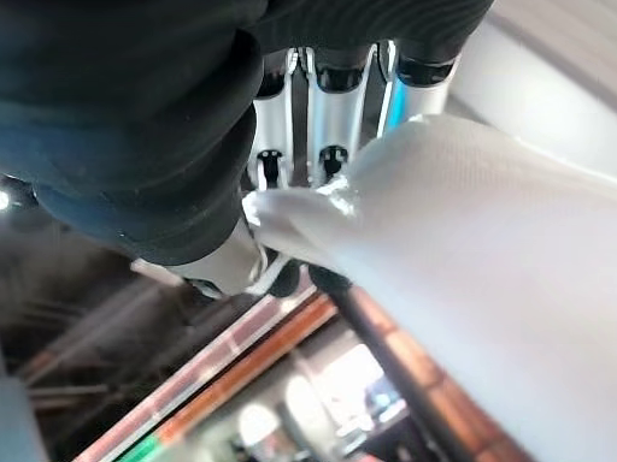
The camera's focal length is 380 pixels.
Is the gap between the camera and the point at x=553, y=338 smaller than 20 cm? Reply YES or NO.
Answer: YES
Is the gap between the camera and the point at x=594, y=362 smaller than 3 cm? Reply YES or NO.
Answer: NO
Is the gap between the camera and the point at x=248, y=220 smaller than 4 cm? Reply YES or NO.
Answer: NO
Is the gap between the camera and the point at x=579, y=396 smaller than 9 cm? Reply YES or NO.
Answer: YES
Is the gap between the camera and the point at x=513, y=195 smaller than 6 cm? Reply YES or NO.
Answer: NO
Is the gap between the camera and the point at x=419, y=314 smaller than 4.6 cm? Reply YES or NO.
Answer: NO
